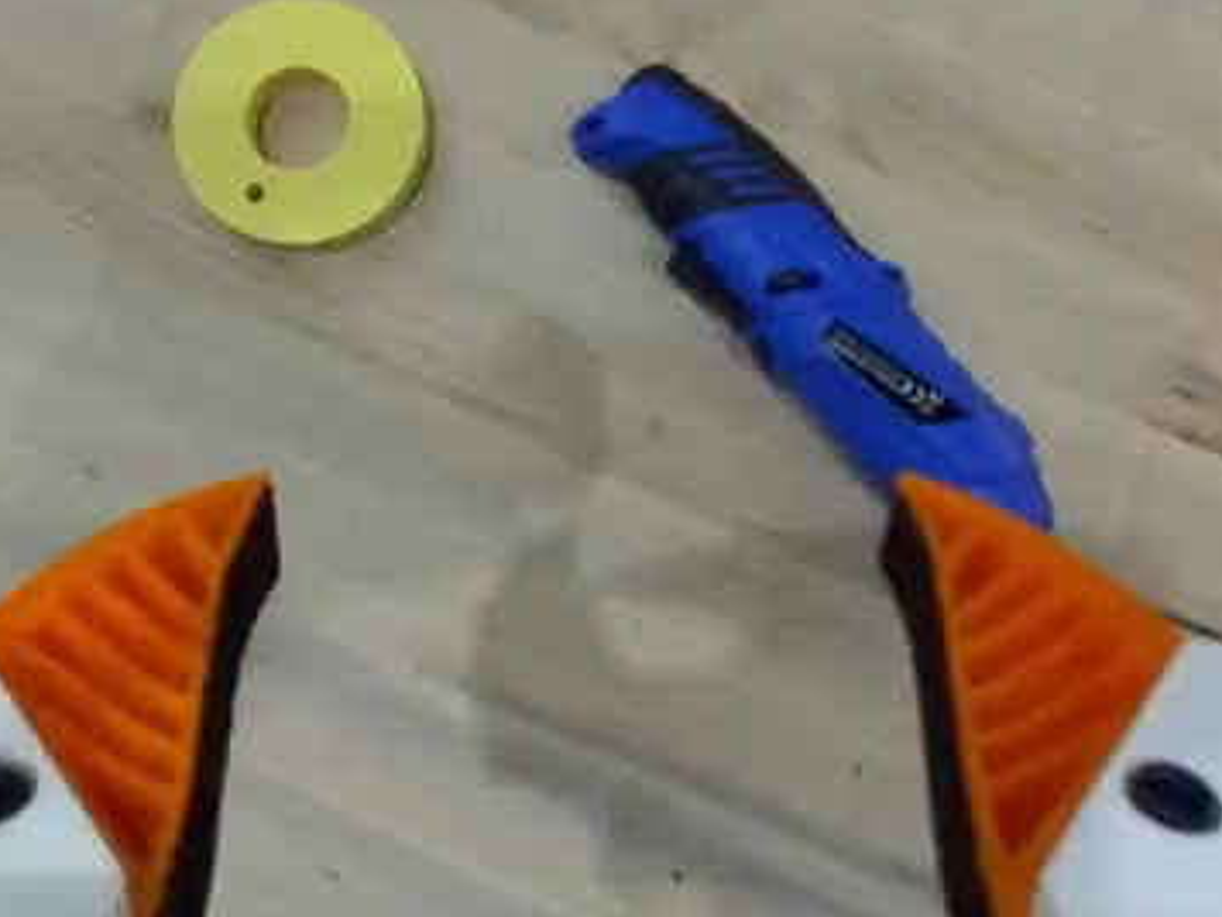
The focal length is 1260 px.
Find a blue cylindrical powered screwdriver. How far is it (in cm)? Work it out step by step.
Location: (808, 300)
Edges: (762, 369), (880, 259)
Size in the image = √((880 − 762)² + (369 − 259)²) = 161 px
Real size ≈ 5.3 cm
Distance = focal length × real size / size in the image = 1260 × 5.3 / 161 = 41.5 cm
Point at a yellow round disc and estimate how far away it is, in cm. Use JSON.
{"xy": [300, 118], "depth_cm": 45.3}
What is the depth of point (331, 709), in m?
0.44
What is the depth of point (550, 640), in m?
0.44
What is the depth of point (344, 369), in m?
0.45
